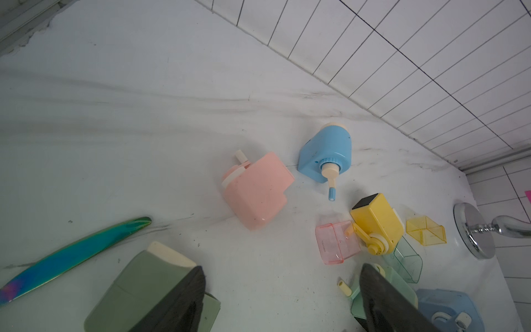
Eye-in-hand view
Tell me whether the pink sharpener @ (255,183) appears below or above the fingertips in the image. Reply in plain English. The pink sharpener @ (255,183) appears above the fingertips in the image.
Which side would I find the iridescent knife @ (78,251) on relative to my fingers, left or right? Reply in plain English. Measured against the claw, the iridescent knife @ (78,251) lies left.
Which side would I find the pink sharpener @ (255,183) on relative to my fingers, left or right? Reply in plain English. Measured against the claw, the pink sharpener @ (255,183) lies left.
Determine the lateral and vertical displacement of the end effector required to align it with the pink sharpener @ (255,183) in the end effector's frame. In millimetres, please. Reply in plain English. The alignment correction needed for the pink sharpener @ (255,183) in the tool frame is 23 millimetres left and 28 millimetres down.
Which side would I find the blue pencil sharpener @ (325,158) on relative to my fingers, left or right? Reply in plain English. Measured against the claw, the blue pencil sharpener @ (325,158) lies right.
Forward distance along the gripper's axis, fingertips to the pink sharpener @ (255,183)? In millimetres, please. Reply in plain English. The gripper's remaining advance to be level with the pink sharpener @ (255,183) is 125 millimetres.
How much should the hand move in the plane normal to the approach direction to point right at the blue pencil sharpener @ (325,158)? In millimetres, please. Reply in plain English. The in-plane displacement from the gripper axis to the blue pencil sharpener @ (325,158) amounts to 75 millimetres right and 26 millimetres down.
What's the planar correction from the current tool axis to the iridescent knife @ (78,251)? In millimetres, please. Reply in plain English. To center the iridescent knife @ (78,251) on the tool axis, the gripper moves 175 millimetres left and 50 millimetres down.
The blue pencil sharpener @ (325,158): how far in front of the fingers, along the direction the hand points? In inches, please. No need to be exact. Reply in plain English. To be level with the blue pencil sharpener @ (325,158), the gripper must still advance 7 inches.
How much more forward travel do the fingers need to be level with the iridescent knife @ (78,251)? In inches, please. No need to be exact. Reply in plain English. In the pointing direction, the distance still to close between the jaws and the iridescent knife @ (78,251) is 2 inches.
